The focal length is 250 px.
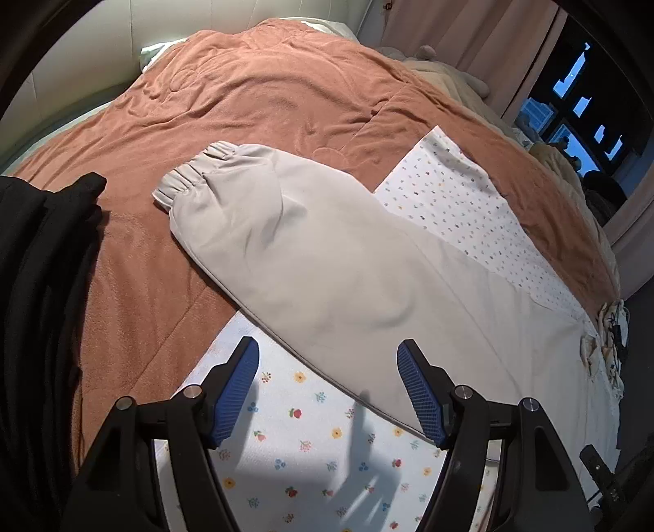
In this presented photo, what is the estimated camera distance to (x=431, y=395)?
72 millimetres

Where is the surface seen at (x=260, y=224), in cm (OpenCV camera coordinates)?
(-5.0, -4.2, 18.9)

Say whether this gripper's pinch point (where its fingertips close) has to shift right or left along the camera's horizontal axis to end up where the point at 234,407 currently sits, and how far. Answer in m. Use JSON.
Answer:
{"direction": "left", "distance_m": 0.032}

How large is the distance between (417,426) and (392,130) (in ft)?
1.396

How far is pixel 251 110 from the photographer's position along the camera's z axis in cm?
29.7

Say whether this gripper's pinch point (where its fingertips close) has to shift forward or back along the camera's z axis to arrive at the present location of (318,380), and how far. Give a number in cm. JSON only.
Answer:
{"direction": "forward", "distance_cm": 2.4}

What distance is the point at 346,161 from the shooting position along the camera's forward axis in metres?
0.327

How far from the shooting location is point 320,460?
12.5 cm

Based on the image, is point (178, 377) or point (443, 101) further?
point (443, 101)

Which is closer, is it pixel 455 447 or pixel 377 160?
pixel 455 447

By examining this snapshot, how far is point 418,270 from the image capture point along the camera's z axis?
0.251 meters

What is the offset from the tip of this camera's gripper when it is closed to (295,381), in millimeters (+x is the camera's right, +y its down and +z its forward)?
(-18, 30, 19)

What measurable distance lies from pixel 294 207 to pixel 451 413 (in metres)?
0.191

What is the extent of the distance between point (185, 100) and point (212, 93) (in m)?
0.047

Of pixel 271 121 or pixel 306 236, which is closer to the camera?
pixel 306 236

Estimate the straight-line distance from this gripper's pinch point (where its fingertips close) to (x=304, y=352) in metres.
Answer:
0.037

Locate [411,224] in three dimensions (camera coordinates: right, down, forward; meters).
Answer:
(0.107, -0.066, 0.293)

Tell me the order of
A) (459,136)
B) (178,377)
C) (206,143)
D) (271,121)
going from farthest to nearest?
1. (459,136)
2. (271,121)
3. (206,143)
4. (178,377)

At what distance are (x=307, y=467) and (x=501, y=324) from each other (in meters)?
0.282

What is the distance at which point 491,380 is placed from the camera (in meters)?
0.206

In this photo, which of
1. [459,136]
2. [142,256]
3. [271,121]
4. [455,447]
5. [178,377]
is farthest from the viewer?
[459,136]

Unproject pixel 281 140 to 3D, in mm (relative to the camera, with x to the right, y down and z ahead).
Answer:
(-59, -185, 302)

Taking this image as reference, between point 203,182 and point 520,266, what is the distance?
20.00 inches

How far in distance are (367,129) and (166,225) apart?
33.2 centimetres

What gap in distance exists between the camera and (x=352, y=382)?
16.1 cm

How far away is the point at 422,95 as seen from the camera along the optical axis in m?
0.418

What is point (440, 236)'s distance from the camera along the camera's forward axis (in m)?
0.309
